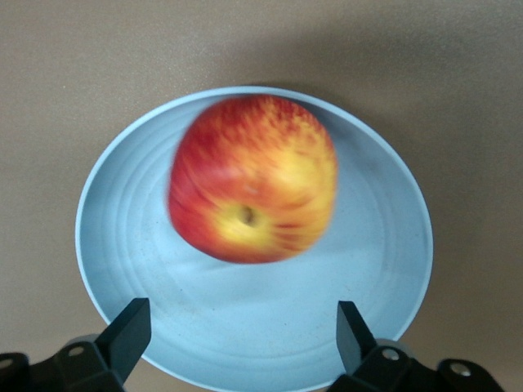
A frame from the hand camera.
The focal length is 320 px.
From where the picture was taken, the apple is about 113 mm away.
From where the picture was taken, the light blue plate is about 218 mm away.
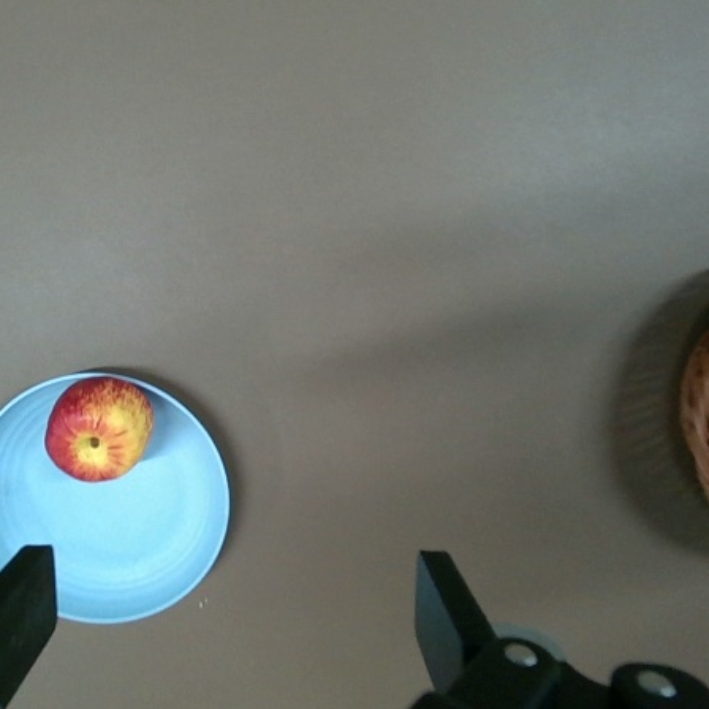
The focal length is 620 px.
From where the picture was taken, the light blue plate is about 487 mm away.
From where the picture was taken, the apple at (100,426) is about 404 mm away.
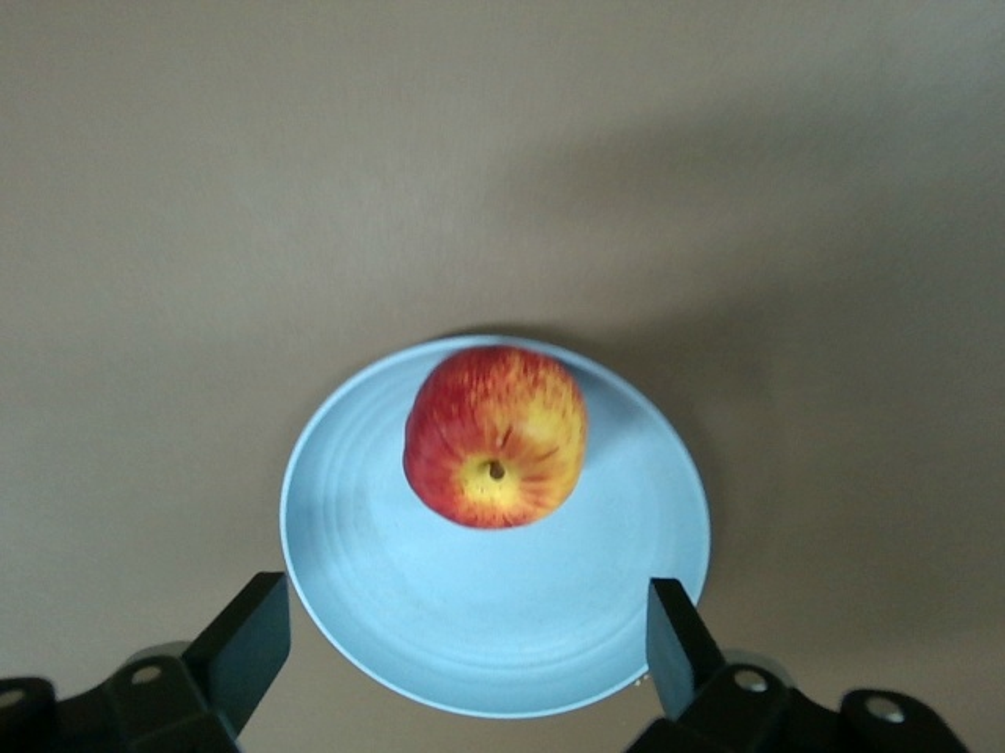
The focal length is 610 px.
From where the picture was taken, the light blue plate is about 314 mm away.
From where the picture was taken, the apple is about 213 mm away.
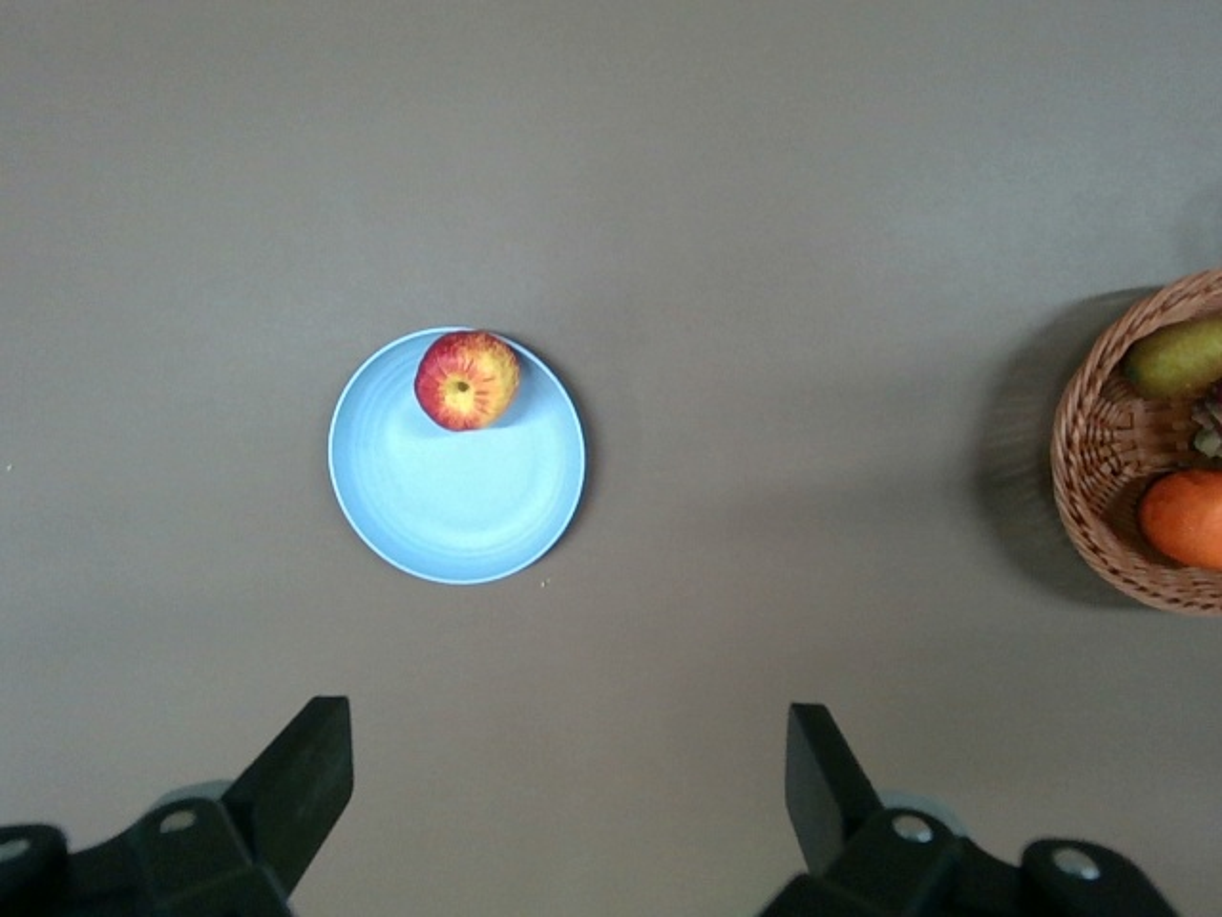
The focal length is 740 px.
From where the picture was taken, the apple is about 508 mm away.
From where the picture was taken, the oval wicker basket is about 549 mm away.
